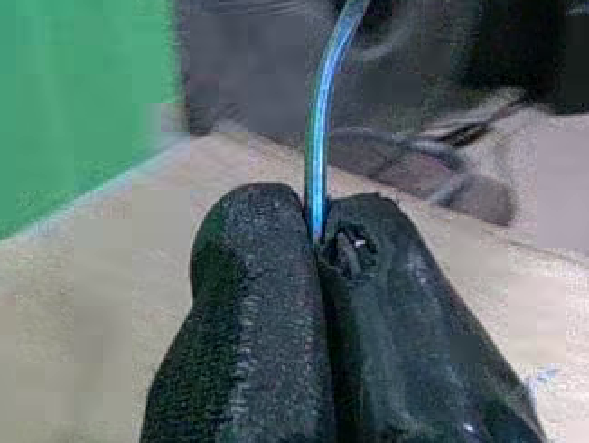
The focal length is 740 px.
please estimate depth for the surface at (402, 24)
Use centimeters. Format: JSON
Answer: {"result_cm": 70.3}
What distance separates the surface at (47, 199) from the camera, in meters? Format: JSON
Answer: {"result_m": 0.375}
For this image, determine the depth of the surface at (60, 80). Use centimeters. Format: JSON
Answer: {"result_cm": 34.7}
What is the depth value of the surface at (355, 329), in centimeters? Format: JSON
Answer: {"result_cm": 7.0}
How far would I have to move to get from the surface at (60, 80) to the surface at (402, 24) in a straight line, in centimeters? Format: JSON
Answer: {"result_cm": 43.4}
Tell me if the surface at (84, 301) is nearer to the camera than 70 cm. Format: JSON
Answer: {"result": true}
